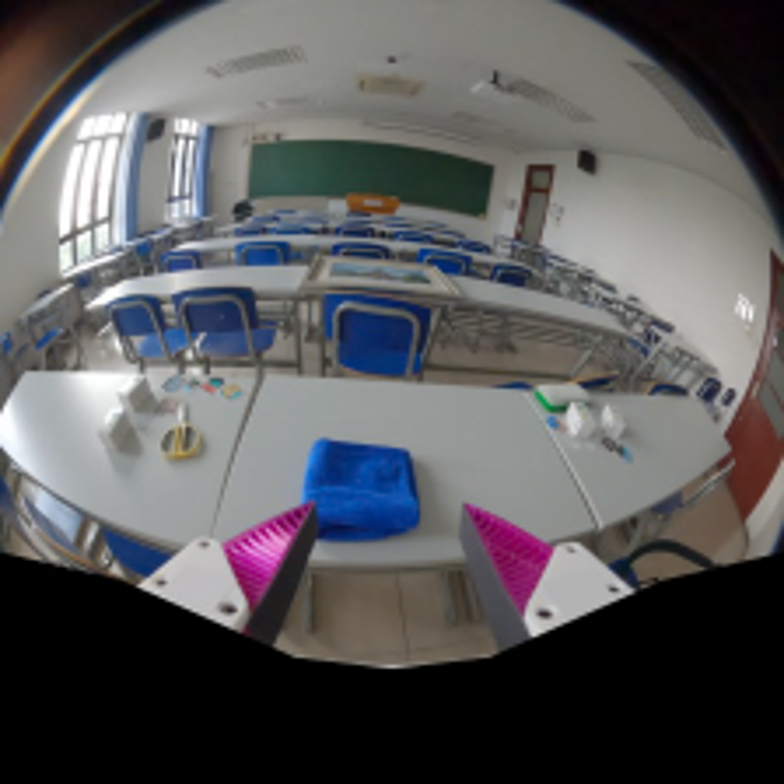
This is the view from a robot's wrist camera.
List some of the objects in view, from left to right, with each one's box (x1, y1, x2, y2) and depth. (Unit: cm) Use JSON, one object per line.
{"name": "blue chair", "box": [105, 294, 189, 371], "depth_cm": 97.0}
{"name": "blue chair", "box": [161, 252, 203, 273], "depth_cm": 158.5}
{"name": "blue chair", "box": [172, 287, 276, 374], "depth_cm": 108.7}
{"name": "blue chair", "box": [234, 242, 290, 266], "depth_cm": 177.6}
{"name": "green chalkboard", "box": [248, 140, 494, 217], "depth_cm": 562.5}
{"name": "blue folded towel", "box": [301, 438, 420, 539], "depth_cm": 39.2}
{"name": "framed picture", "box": [301, 256, 462, 301], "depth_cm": 127.4}
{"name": "blue chair", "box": [322, 294, 430, 382], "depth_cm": 109.7}
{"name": "blue chair", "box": [332, 242, 392, 259], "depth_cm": 179.3}
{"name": "blue chair", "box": [416, 248, 472, 276], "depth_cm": 199.1}
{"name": "blue chair", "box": [490, 266, 532, 287], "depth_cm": 202.0}
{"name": "blue chair", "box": [570, 371, 620, 392], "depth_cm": 81.8}

